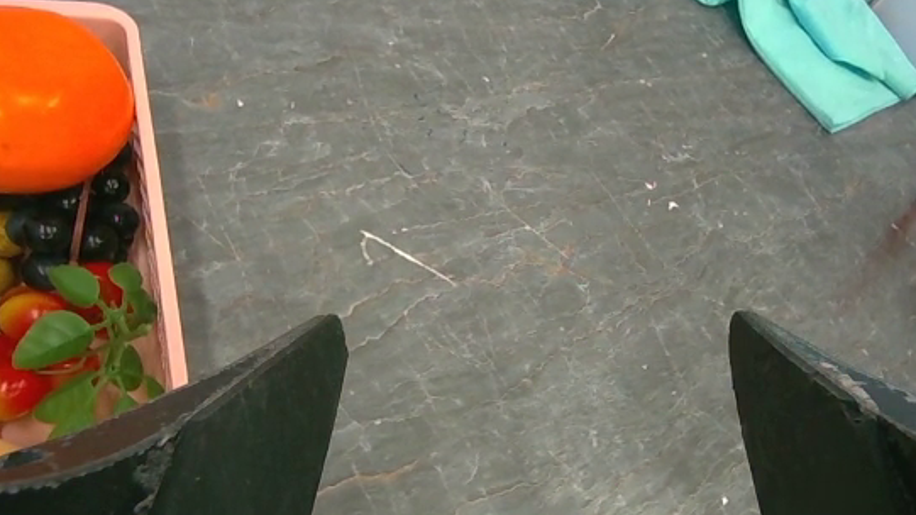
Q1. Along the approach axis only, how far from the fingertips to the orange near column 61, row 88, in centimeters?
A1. ~14.8 cm

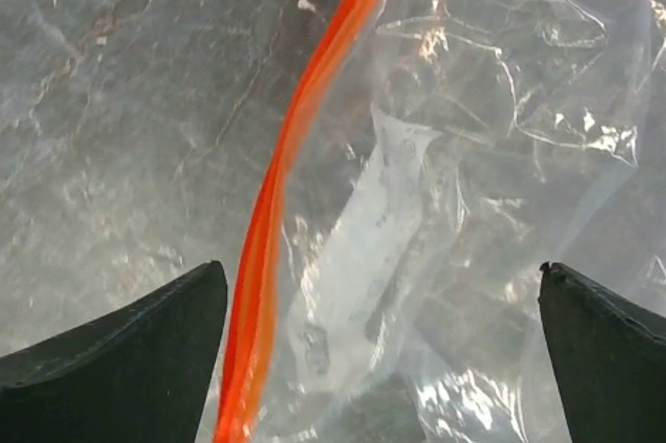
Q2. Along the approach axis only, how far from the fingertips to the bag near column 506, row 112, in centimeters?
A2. ~12.6 cm

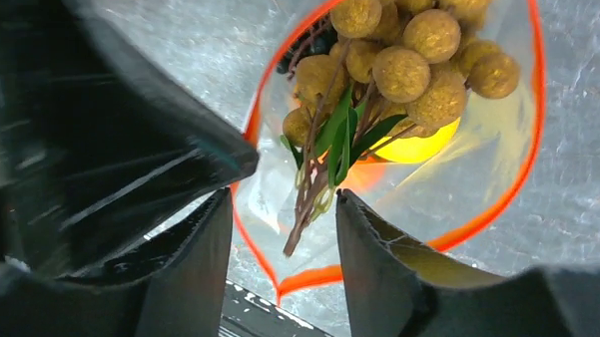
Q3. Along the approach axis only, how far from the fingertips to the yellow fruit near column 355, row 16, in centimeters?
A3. ~6.7 cm

